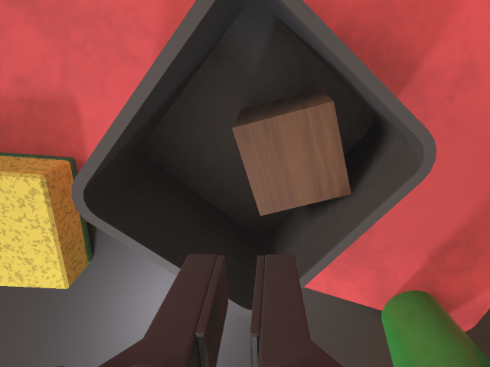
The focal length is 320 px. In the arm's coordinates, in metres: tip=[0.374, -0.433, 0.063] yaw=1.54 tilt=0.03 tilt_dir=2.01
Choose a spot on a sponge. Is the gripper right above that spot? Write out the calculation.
Sponge: at (23, 219)
Going straight down, the gripper lands at: (256, 165)
Offset right in the image: about -0.158 m
Offset up in the image: about -0.045 m
Image right, in the arm's axes = (cos(yaw), sin(yaw)) = (cos(1.54), sin(1.54)) = (0.031, 1.000)
Image up, in the arm's axes = (-sin(yaw), cos(yaw)) = (-1.000, 0.031)
Move = offset right * image right + offset up * image up = -0.158 * (0.031, 1.000) + (-0.045) * (-1.000, 0.031) = (0.040, -0.159) m
Target = tip + move = (0.374, -0.433) + (0.040, -0.159) = (0.414, -0.592) m
Length of the move = sqrt(0.040^2 + (-0.159)^2) = 0.164 m
Lined up (within 0.02 m)? 0.164 >= 0.02, so no
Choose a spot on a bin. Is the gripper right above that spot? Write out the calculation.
Bin: at (200, 156)
Going straight down, the gripper lands at: (256, 165)
Offset right in the image: about -0.044 m
Offset up in the image: about -0.013 m (measured in the arm's xy plane; from this camera angle, the point appears above the landing spot)
Image right, in the arm's axes = (cos(yaw), sin(yaw)) = (cos(1.54), sin(1.54)) = (0.031, 1.000)
Image up, in the arm's axes = (-sin(yaw), cos(yaw)) = (-1.000, 0.031)
Move = offset right * image right + offset up * image up = -0.044 * (0.031, 1.000) + (-0.013) * (-1.000, 0.031) = (0.012, -0.044) m
Target = tip + move = (0.374, -0.433) + (0.012, -0.044) = (0.386, -0.477) m
Length of the move = sqrt(0.012^2 + (-0.044)^2) = 0.046 m
Lined up (within 0.02 m)? 0.046 >= 0.02, so no
